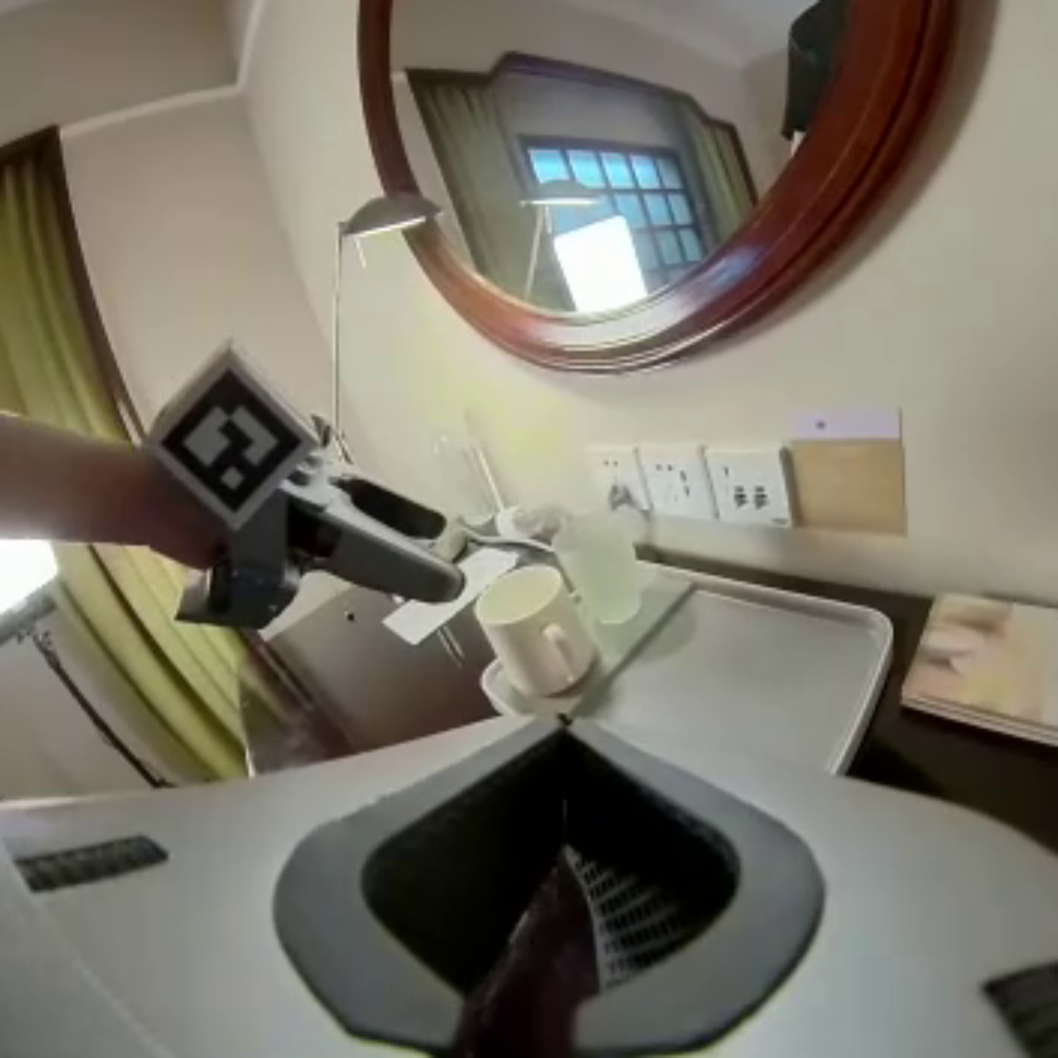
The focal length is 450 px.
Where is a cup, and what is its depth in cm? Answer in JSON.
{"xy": [534, 624], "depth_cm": 35.5}
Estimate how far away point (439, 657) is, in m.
0.53
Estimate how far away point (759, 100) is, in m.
0.26
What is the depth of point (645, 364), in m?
0.46
